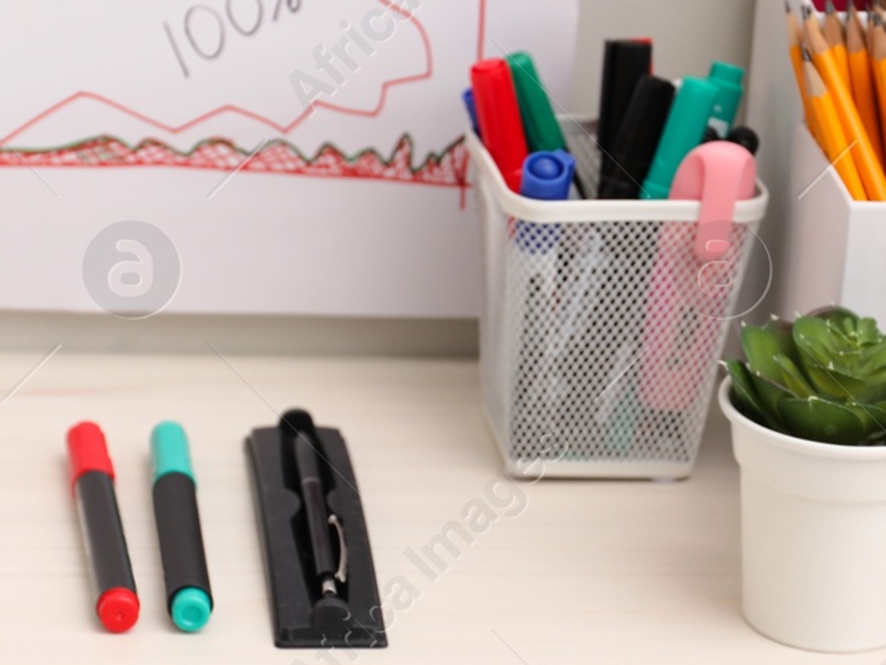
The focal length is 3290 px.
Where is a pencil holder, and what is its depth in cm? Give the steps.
Location: (605, 322)
Edges: (581, 129), (591, 474)
Apparent size = sqrt((591 - 581)**2 + (474 - 129)**2) = 345 px
Real size ~ 12.6 cm
Distance from the camera = focal length * real size / apparent size = 3290 * 12.6 / 345 = 120.2 cm
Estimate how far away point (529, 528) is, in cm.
119.7
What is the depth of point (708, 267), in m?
1.191
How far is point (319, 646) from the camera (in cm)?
110.6
